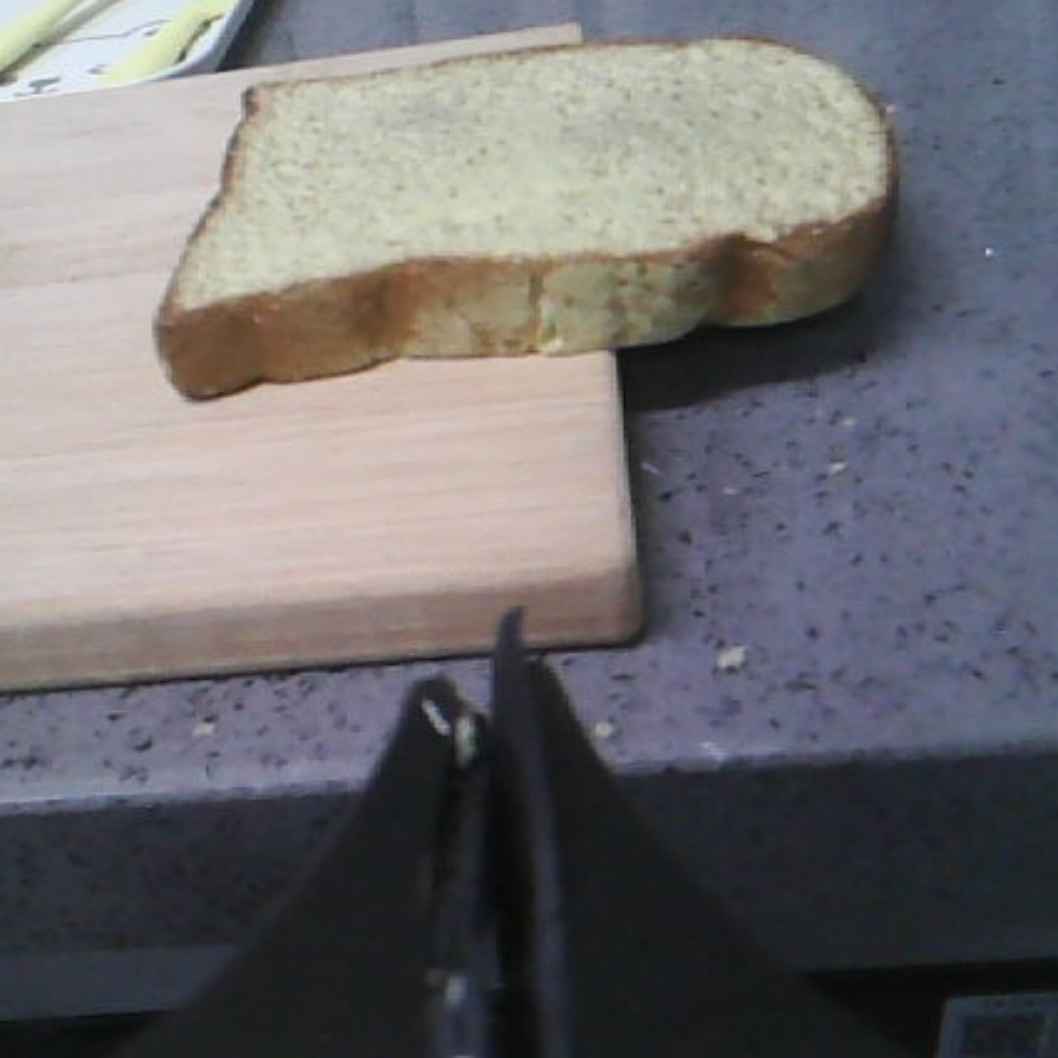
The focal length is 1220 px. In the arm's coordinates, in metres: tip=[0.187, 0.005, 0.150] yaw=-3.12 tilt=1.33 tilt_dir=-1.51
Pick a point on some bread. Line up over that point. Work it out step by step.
Bread: pixel (532, 187)
Going straight down, the gripper lands at: (553, 1021)
Offset right in the image ~ 0.010 m
Offset up in the image ~ 0.151 m
Image right, in the arm's axes = (cos(yaw), sin(yaw)) = (cos(-3.12), sin(-3.12)) = (-1.000, -0.022)
Image up, in the arm's axes = (-sin(yaw), cos(yaw)) = (0.022, -1.000)
Move = offset right * image right + offset up * image up = 0.010 * (-1.000, -0.022) + 0.151 * (0.022, -1.000) = (-0.007, -0.151) m
Target = tip + move = (0.187, 0.005) + (-0.007, -0.151) = (0.180, -0.146) m
Length of the move = sqrt((-0.007)**2 + (-0.151)**2) = 0.151 m
Lined up to begin with (within 0.02 m)? 0.151 >= 0.02, so no
